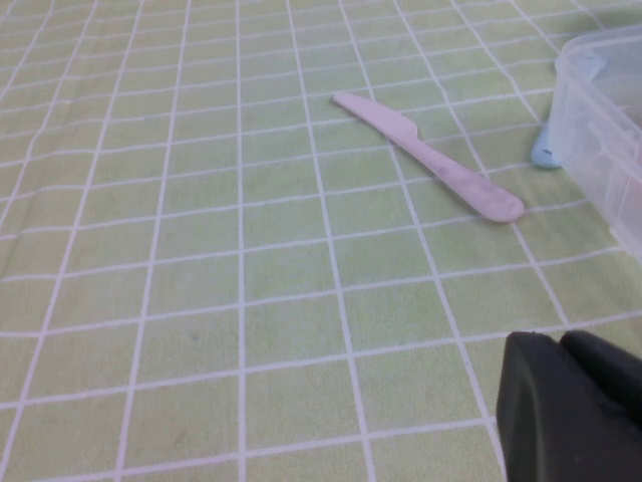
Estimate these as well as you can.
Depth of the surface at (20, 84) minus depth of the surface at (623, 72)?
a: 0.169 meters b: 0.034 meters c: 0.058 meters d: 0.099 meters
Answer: a
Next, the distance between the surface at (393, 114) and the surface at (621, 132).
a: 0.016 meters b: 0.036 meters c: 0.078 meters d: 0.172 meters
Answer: d
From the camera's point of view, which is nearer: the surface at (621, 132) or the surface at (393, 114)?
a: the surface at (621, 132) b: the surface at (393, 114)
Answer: a
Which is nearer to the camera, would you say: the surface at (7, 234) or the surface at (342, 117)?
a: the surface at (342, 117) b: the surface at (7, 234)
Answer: b
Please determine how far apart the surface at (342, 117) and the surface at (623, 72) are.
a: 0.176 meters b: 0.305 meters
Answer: a
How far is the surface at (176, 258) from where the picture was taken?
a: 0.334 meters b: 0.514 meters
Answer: a
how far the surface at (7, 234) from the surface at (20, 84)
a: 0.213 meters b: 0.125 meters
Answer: a
